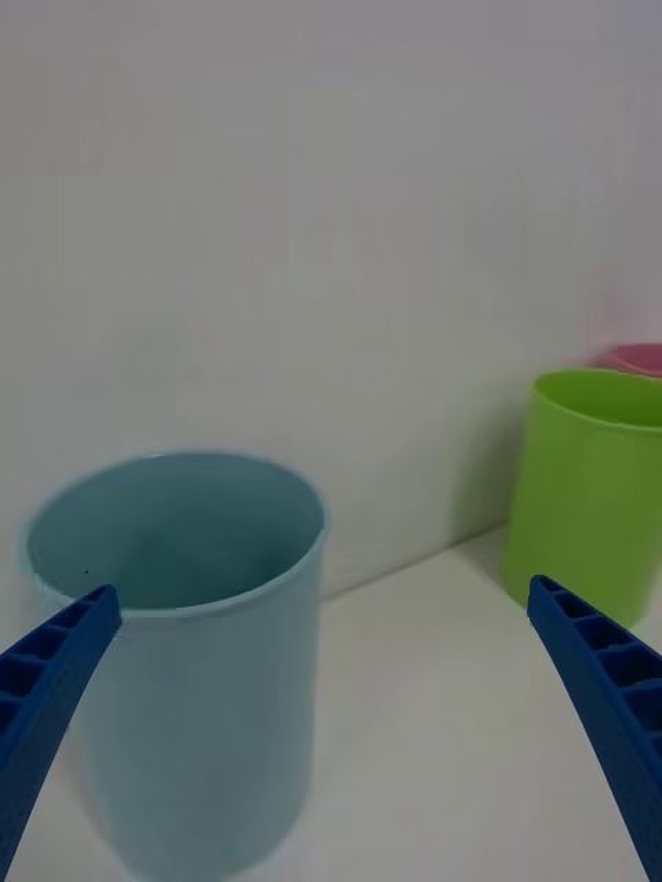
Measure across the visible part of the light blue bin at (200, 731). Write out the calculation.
Physical size ~ 26.2 cm
Edges: (157, 456), (258, 857)
Size in pixels = sqrt((258 - 157)**2 + (857 - 456)**2) = 414 px
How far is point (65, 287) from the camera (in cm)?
33.9
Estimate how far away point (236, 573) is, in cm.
40.3
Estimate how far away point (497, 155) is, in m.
0.468
